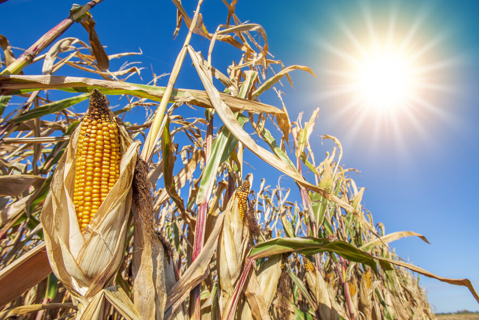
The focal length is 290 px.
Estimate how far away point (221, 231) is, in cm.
46.9
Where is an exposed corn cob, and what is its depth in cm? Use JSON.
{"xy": [96, 159], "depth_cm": 35.7}
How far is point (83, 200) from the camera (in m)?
0.350
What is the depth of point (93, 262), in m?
0.314
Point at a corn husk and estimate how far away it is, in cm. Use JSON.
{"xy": [231, 250], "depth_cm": 45.1}
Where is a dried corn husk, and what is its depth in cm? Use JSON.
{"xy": [101, 233], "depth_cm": 32.1}
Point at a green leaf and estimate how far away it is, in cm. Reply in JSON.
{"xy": [314, 249], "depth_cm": 49.9}
